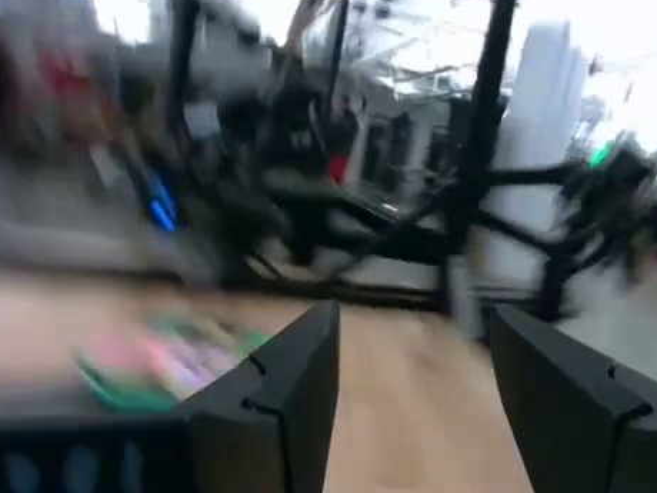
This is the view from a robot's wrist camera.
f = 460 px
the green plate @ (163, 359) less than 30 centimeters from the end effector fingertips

no

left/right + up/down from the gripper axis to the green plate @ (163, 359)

left: 20.6 centimeters, down: 18.6 centimeters

